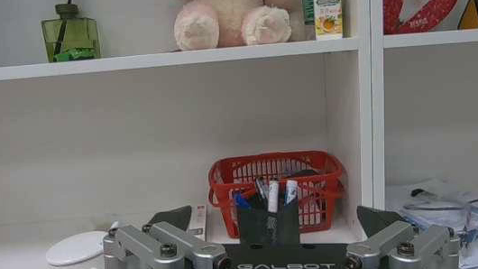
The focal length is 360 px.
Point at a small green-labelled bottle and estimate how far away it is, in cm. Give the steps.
Position in the image: (71, 36)
Edges: (43, 35), (96, 29)
Apparent size = √((96 − 43)² + (35 − 29)²) = 53 px
Real size ≈ 10.0 cm
Depth = focal length × real size / apparent size = 360 × 10.0 / 53 = 67.9 cm
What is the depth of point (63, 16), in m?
0.692
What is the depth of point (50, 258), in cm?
39.5
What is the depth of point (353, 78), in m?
0.566
